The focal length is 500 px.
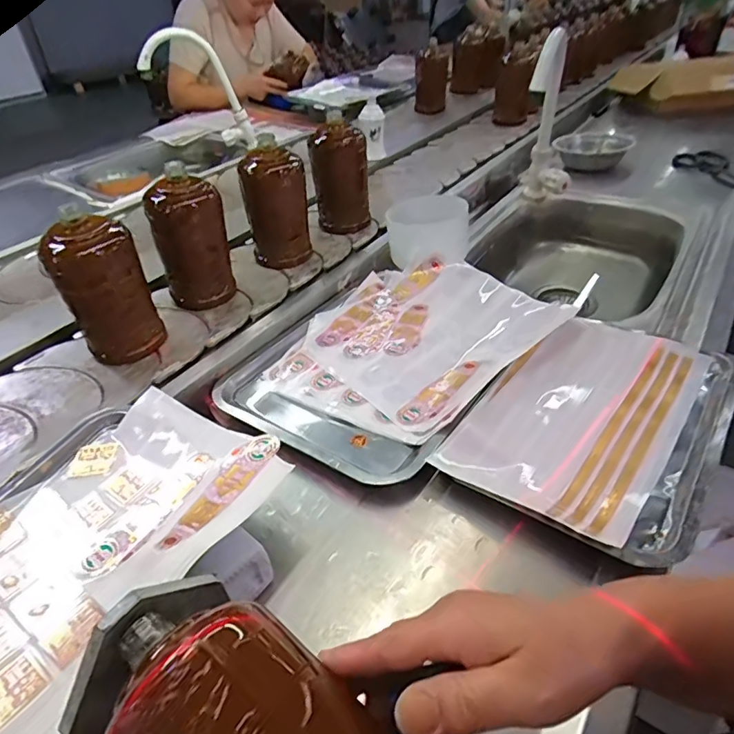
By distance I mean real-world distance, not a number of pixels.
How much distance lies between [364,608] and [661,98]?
1953 mm

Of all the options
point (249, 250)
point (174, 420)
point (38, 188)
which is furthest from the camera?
point (38, 188)

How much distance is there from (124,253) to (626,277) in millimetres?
857

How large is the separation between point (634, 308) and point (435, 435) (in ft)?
2.245

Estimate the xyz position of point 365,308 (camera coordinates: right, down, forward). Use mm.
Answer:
(-1, -84, 723)

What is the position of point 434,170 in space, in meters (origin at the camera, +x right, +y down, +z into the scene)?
(0.160, -0.464, 1.184)

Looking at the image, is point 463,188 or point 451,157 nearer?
point 463,188

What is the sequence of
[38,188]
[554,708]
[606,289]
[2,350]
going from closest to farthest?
[554,708]
[2,350]
[606,289]
[38,188]

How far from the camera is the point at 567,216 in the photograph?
41.86 inches

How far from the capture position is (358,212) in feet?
2.885

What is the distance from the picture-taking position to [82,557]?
0.377 meters

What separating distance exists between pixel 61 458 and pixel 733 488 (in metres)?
1.103

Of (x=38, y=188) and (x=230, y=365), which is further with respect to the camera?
(x=38, y=188)

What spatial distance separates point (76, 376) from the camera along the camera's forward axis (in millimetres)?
592

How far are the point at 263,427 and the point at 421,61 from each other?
1.401 meters

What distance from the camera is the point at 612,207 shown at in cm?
102.2

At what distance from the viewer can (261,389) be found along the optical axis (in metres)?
0.583

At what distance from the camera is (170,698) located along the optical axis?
0.206 meters

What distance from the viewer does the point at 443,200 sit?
757mm

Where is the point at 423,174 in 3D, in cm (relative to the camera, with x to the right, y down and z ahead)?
(13.0, -44.4, 116.2)

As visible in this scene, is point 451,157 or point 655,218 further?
point 451,157

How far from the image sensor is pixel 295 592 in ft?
1.303

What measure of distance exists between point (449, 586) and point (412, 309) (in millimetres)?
404
